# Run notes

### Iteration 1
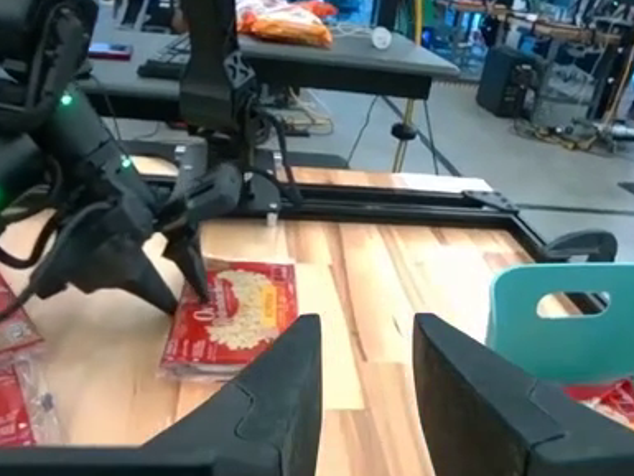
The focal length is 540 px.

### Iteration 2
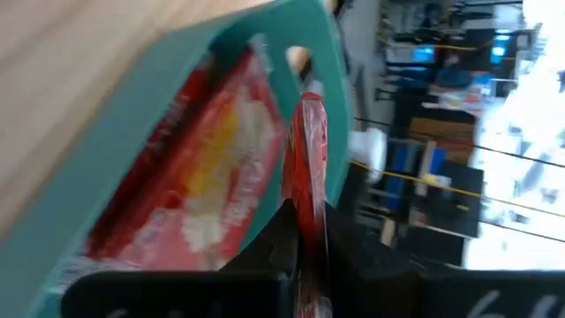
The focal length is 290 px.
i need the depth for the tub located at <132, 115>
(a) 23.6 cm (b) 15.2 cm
b
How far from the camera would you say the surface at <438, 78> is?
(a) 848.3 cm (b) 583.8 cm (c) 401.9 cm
c
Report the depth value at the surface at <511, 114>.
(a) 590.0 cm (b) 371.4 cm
b
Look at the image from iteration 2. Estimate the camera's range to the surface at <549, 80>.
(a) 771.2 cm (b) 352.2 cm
b
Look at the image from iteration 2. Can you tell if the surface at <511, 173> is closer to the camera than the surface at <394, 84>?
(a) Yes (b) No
a
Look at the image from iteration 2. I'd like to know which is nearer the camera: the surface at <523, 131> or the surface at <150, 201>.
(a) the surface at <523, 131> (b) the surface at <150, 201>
b
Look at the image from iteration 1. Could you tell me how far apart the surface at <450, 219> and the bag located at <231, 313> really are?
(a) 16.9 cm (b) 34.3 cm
b
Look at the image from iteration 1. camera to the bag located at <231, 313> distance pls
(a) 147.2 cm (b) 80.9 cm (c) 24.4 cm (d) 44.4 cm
d
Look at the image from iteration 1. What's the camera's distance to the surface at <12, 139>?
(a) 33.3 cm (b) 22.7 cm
a
